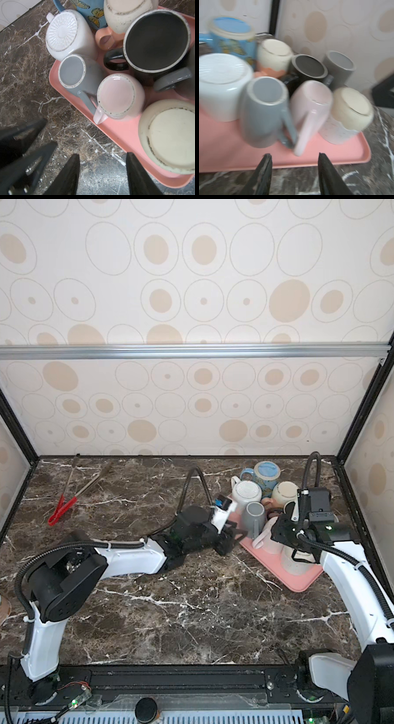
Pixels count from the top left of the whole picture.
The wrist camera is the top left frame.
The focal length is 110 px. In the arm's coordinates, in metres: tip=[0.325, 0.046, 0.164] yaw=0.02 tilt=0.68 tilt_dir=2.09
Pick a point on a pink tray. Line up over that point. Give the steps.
Pink tray: pixel (115, 135)
Spot straight below the gripper: (127, 129)
Gap right in the image ≈ -0.024 m
Gap up in the image ≈ -0.013 m
Image right, in the arm's axes = (cos(yaw), sin(yaw)) = (cos(0.02), sin(0.02)) = (1.000, 0.020)
Image up, in the arm's axes = (-sin(yaw), cos(yaw)) = (-0.020, 1.000)
Move = gap right × image right + gap up × image up = -0.024 × (1.000, 0.020) + (-0.013) × (-0.020, 1.000) = (-0.024, -0.013) m
Target = tip + move = (0.325, 0.046) + (-0.024, -0.013) = (0.301, 0.033) m
Distance to move = √((-0.024)² + (-0.013)²) = 0.027 m
Lined up already (within 0.02 m)? 0.027 ≥ 0.02, so no
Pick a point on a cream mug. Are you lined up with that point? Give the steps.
Cream mug: pixel (178, 135)
Spot straight below the gripper: (127, 129)
Gap right in the image ≈ 0.071 m
Gap up in the image ≈ 0.013 m (as if seen from straight overhead; perspective puts the point's pixel below the landing spot)
Image right, in the arm's axes = (cos(yaw), sin(yaw)) = (cos(0.02), sin(0.02)) = (1.000, 0.020)
Image up, in the arm's axes = (-sin(yaw), cos(yaw)) = (-0.020, 1.000)
Move = gap right × image right + gap up × image up = 0.071 × (1.000, 0.020) + 0.013 × (-0.020, 1.000) = (0.071, 0.014) m
Target = tip + move = (0.325, 0.046) + (0.071, 0.014) = (0.396, 0.060) m
Distance to move = √(0.071² + 0.014²) = 0.072 m
Lined up (within 0.02 m)? 0.072 ≥ 0.02, so no
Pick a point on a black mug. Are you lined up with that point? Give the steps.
Black mug: pixel (156, 38)
Spot straight below the gripper: (127, 129)
Gap right in the image ≈ 0.055 m
Gap up in the image ≈ 0.124 m
Image right, in the arm's axes = (cos(yaw), sin(yaw)) = (cos(0.02), sin(0.02)) = (1.000, 0.020)
Image up, in the arm's axes = (-sin(yaw), cos(yaw)) = (-0.020, 1.000)
Move = gap right × image right + gap up × image up = 0.055 × (1.000, 0.020) + 0.124 × (-0.020, 1.000) = (0.053, 0.125) m
Target = tip + move = (0.325, 0.046) + (0.053, 0.125) = (0.378, 0.171) m
Distance to move = √(0.053² + 0.125²) = 0.136 m
Lined up (within 0.02 m)? 0.136 ≥ 0.02, so no
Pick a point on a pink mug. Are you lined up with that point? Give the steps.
Pink mug: pixel (115, 94)
Spot straight below the gripper: (127, 129)
Gap right in the image ≈ 0.002 m
Gap up in the image ≈ 0.058 m
Image right, in the arm's axes = (cos(yaw), sin(yaw)) = (cos(0.02), sin(0.02)) = (1.000, 0.020)
Image up, in the arm's axes = (-sin(yaw), cos(yaw)) = (-0.020, 1.000)
Move = gap right × image right + gap up × image up = 0.002 × (1.000, 0.020) + 0.058 × (-0.020, 1.000) = (0.001, 0.058) m
Target = tip + move = (0.325, 0.046) + (0.001, 0.058) = (0.326, 0.104) m
Distance to move = √(0.001² + 0.058²) = 0.058 m
Lined up (within 0.02 m)? 0.058 ≥ 0.02, so no
